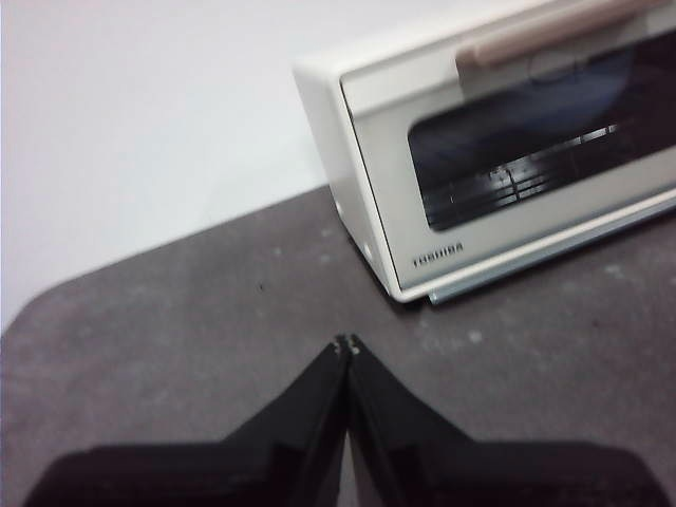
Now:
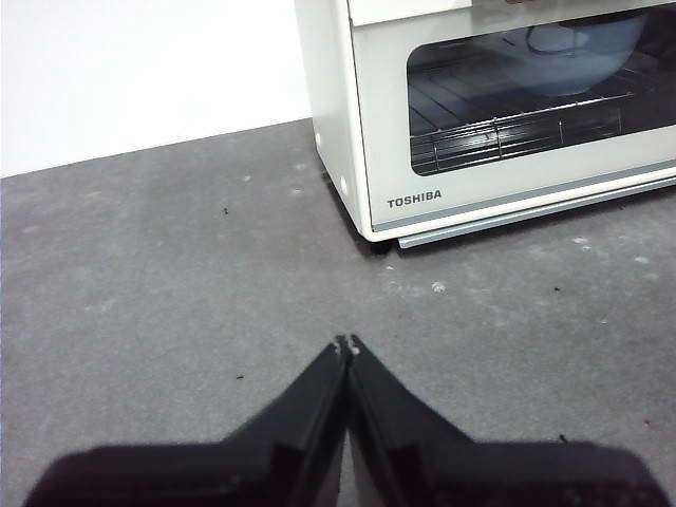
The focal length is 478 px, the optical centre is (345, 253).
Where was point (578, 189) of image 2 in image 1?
[600, 219]
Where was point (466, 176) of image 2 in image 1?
[485, 225]
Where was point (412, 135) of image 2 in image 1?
[425, 196]
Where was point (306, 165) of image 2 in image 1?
[332, 231]
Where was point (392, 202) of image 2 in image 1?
[416, 260]
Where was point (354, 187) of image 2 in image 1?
[377, 253]
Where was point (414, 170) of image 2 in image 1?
[432, 228]
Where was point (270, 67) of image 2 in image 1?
[287, 145]
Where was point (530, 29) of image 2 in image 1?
[522, 84]
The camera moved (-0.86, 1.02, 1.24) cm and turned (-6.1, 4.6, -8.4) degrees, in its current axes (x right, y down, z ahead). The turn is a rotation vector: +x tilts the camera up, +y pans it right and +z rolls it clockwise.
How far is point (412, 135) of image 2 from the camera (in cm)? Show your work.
Match in image 1: (425, 196)
Lens distortion: small
Without the rotation = (425, 196) rotated by (6.1, -4.6, 8.4) degrees = (398, 154)
Shift in y = 154 - 135 = 19 px
Pixels from centre = 154 - 253 = -99 px
Depth = (focal length · move down - pixels from centre · move ahead) / shift = (478 · 1.02 - (-99) · 1.24) / 19 = (487.56 - (-122.76)) / 19 = 610.32 / 19 = 32.1 cm
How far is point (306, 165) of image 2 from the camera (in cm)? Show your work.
Match in image 1: (332, 231)
Lens distortion: small
Without the rotation = (332, 231) rotated by (6.1, -4.6, 8.4) degrees = (300, 175)
Shift in y = 175 - 165 = 10 px
Pixels from centre = 175 - 253 = -78 px
Depth = (focal length · move down - pixels from centre · move ahead) / shift = (478 · 1.02 - (-78) · 1.24) / 10 = (487.56 - (-96.72)) / 10 = 584.28 / 10 = 58.4 cm
